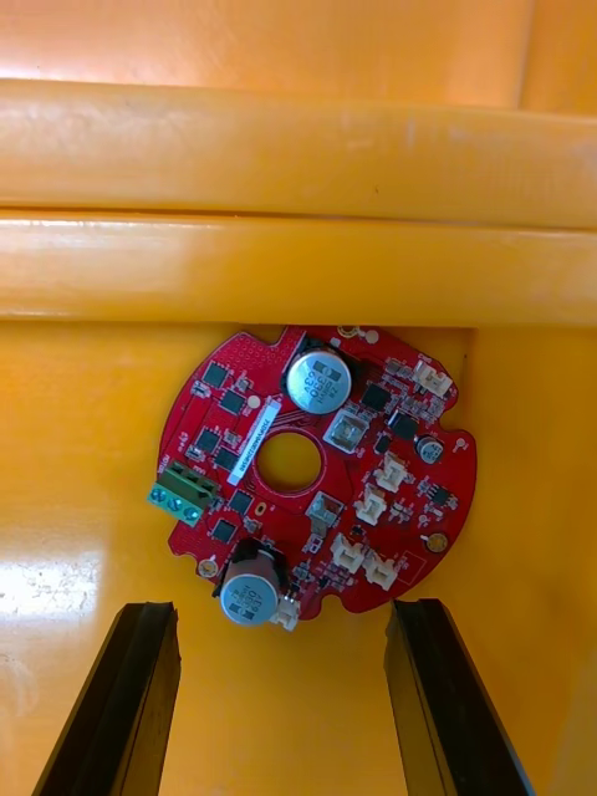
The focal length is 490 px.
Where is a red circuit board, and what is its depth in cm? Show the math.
Pixel: (403, 535)
Endpoints: (199, 473), (475, 473)
Apparent size = 475 - 199 = 276 px
True size ≈ 7.9 cm
Distance from the camera = focal length · true size / apparent size = 490 · 7.9 / 276 = 14.0 cm
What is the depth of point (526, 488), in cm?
11.6
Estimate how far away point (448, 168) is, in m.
0.067
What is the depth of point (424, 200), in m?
0.068
